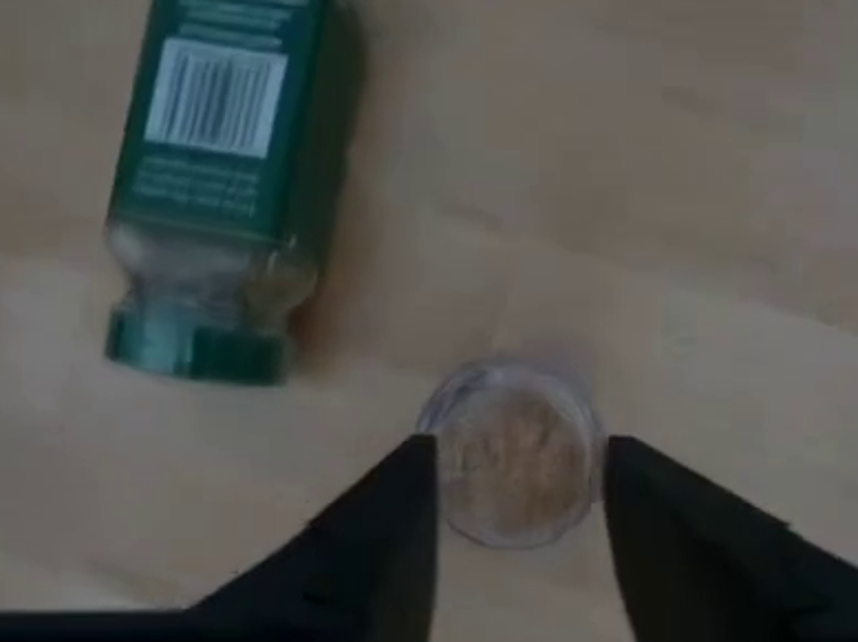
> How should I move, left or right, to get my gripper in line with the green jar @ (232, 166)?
left
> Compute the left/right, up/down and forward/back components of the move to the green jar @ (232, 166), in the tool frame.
left by 6.0 cm, up by 3.6 cm and forward by 6.5 cm
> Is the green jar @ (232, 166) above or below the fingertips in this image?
above
